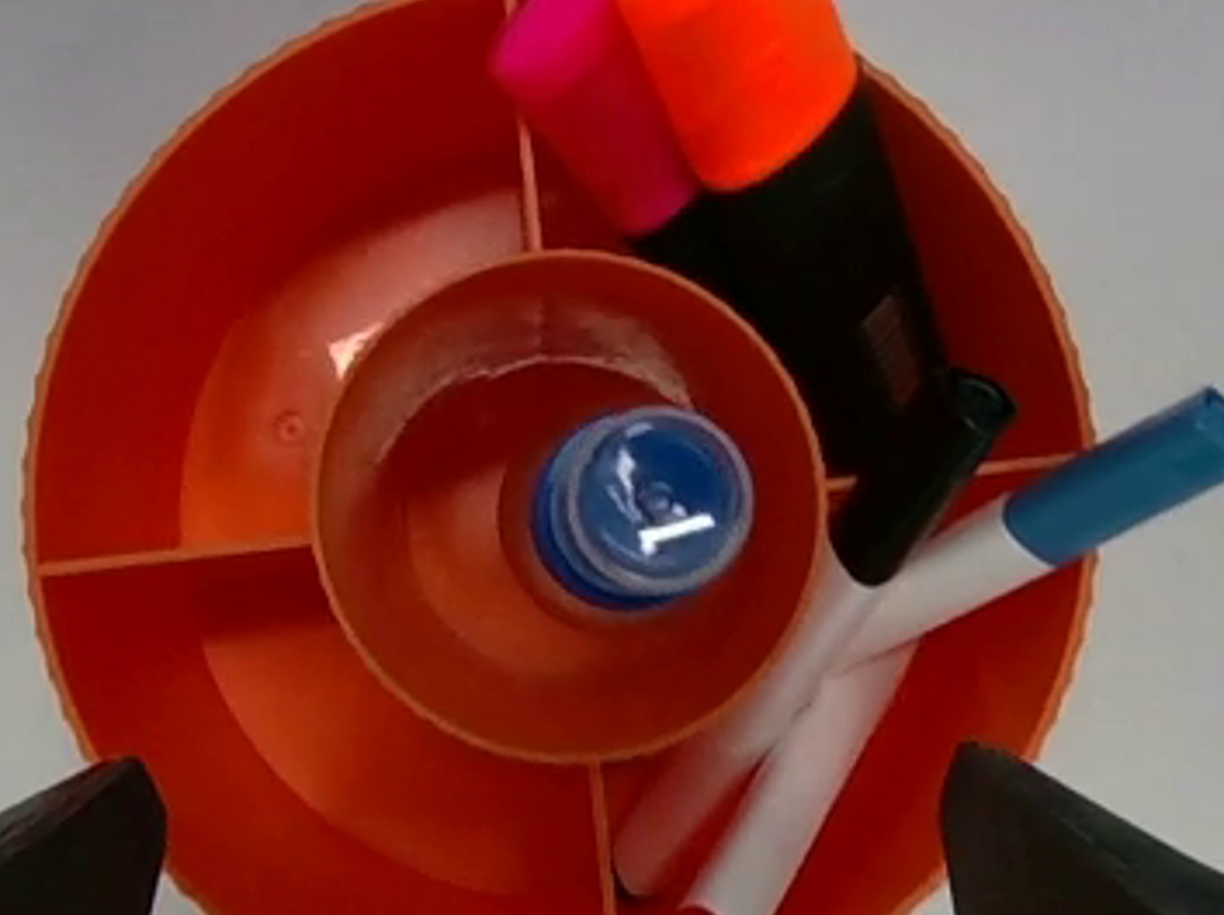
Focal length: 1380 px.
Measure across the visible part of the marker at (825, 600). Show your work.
Physical size ~ 9.0 cm
Opposite edges: (621, 886), (984, 379)
Apparent size = sqrt((984 - 621)**2 + (886 - 379)**2) = 624 px
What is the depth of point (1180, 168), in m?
0.285
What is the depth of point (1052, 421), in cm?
20.0
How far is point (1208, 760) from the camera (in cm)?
29.0
